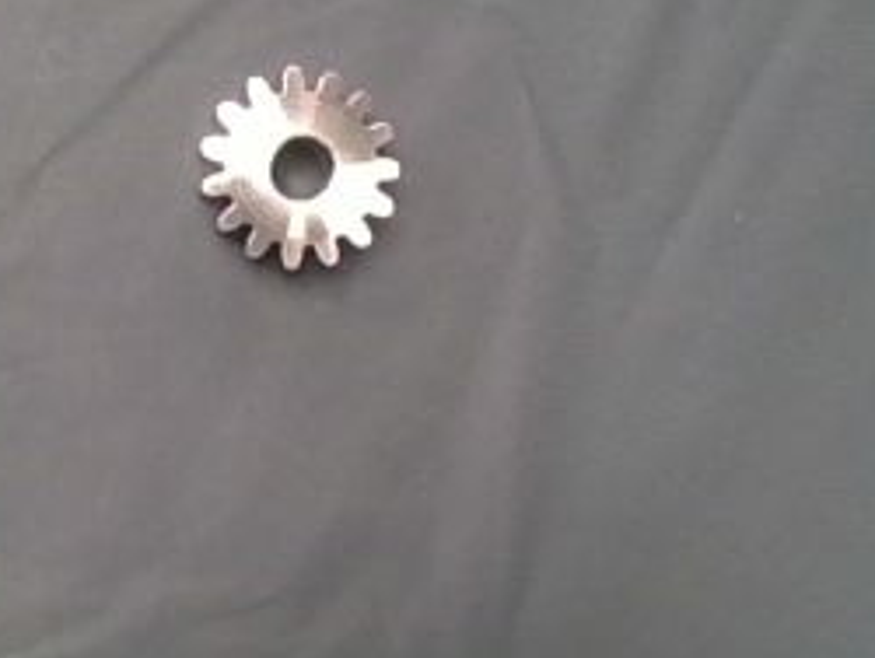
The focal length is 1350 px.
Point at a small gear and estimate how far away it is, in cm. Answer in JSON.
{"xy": [292, 120], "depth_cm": 33.5}
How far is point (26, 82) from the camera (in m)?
0.352
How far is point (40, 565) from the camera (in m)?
0.366
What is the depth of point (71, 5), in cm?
35.1
